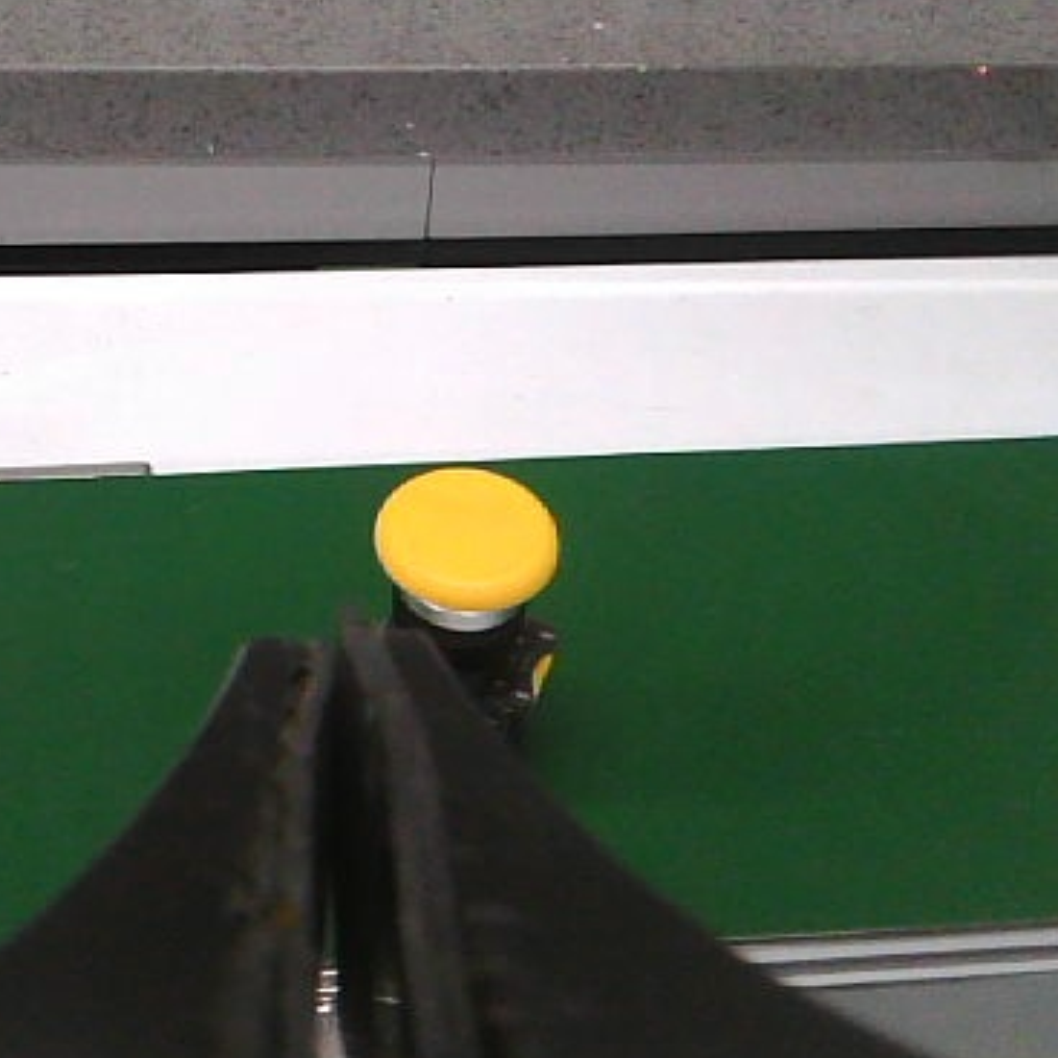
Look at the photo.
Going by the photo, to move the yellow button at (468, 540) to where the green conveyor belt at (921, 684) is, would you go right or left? right
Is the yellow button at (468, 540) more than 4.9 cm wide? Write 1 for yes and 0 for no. 0
